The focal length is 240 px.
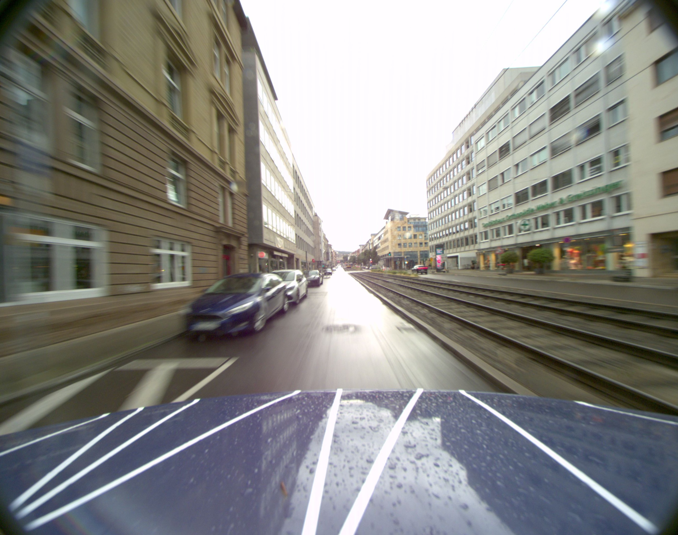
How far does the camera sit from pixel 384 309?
9.76 meters

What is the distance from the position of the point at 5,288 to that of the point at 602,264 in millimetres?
30586

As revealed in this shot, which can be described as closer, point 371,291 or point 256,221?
point 371,291

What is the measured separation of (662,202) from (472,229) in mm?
36907

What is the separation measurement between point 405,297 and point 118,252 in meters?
11.6

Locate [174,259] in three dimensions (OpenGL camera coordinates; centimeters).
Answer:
(-624, 42, -897)

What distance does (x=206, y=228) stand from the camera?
10.9 metres

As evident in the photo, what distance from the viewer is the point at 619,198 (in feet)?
65.6

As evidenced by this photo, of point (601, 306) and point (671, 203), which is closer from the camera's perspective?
point (601, 306)

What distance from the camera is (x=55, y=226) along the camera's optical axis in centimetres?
522

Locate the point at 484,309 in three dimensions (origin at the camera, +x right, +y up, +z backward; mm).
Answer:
(4986, -1373, -8262)

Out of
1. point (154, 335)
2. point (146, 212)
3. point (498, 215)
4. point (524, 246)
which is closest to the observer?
point (154, 335)

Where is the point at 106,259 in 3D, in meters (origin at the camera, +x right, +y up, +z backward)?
(-6.16, 0.30, -6.25)

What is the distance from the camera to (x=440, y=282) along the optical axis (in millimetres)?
20781

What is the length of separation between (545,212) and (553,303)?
20497mm

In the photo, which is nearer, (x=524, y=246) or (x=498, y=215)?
(x=524, y=246)

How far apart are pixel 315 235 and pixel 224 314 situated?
54.3 meters

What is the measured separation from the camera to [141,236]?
7332 millimetres

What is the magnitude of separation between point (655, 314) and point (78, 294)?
15098mm

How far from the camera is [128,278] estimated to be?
6852 millimetres

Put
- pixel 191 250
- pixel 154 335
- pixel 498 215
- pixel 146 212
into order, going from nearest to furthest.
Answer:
pixel 154 335
pixel 146 212
pixel 191 250
pixel 498 215

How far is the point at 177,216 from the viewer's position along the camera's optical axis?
8.99 metres

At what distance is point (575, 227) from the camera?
20.3m
